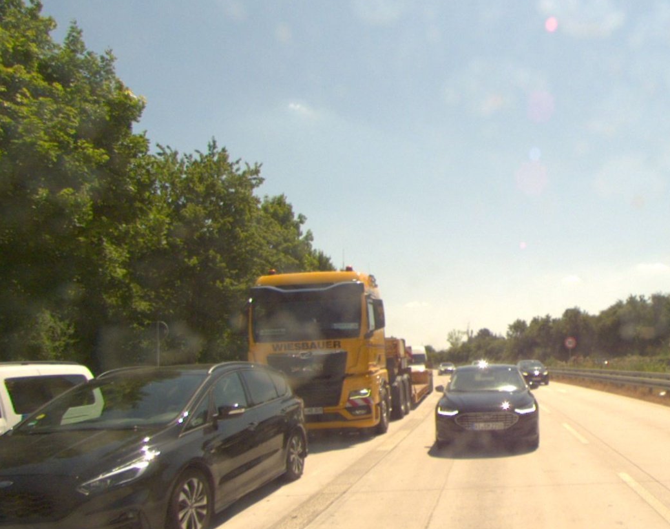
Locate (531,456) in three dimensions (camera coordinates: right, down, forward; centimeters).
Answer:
(322, 316, 904)

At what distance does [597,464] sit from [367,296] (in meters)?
6.22

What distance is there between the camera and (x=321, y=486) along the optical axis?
8208mm

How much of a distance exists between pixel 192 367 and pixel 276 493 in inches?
783

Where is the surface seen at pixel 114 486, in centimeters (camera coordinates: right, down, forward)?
(-164, 176, 506)

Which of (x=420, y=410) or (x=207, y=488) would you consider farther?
(x=420, y=410)

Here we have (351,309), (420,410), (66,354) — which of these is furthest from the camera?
(66,354)

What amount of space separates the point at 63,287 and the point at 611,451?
502 inches

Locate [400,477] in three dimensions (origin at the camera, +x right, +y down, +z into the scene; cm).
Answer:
(94, 307, 830)

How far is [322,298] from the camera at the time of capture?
12.4 meters

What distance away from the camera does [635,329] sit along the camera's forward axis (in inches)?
2555

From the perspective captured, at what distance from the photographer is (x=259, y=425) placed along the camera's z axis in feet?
24.0

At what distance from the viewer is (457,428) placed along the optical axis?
9.21m

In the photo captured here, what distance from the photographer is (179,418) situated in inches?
280

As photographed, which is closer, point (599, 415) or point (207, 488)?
point (207, 488)

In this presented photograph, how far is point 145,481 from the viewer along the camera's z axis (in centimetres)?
521

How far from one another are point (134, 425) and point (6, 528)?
2.70m

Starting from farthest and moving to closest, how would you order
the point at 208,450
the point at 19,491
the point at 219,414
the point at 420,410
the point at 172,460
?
the point at 420,410 > the point at 219,414 > the point at 208,450 > the point at 172,460 > the point at 19,491

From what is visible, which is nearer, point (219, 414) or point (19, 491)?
point (19, 491)

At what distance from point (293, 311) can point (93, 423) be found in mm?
7433

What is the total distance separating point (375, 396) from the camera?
1215 cm

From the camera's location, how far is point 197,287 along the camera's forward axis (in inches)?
994

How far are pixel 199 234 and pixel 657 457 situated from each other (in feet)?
65.6
